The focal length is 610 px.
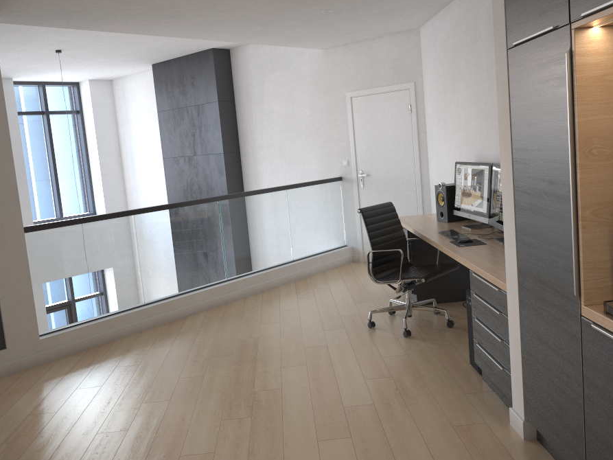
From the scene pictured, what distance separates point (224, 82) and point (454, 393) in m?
6.24

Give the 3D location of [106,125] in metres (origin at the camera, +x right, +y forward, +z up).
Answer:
(-3.59, 10.87, 1.86)

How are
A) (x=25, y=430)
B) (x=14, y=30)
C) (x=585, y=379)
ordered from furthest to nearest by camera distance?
(x=14, y=30)
(x=25, y=430)
(x=585, y=379)

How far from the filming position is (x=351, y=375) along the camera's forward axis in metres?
4.08

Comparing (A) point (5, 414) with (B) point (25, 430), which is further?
(A) point (5, 414)

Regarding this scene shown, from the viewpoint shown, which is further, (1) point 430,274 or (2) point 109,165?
(2) point 109,165

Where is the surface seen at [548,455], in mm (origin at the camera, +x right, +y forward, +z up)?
(1137, 2885, -1060)

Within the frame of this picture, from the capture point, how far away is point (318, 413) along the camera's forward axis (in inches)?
140

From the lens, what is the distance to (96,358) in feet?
16.1

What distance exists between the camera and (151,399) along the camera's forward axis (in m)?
3.98

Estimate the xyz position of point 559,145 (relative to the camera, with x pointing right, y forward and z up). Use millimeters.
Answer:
(989, 2377, 332)

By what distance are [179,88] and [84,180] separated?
3153mm

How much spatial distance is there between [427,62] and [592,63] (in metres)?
4.46

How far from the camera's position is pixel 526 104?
2638 mm

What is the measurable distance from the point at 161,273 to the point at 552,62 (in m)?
4.29

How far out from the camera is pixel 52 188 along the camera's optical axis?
10655 millimetres

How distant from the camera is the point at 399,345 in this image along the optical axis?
457 cm

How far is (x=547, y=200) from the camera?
253cm

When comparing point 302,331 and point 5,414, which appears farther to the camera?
point 302,331

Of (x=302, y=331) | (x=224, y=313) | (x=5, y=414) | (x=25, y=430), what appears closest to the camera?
(x=25, y=430)

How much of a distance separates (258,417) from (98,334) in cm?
226

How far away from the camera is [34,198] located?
1043cm

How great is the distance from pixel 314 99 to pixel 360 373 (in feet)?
15.0
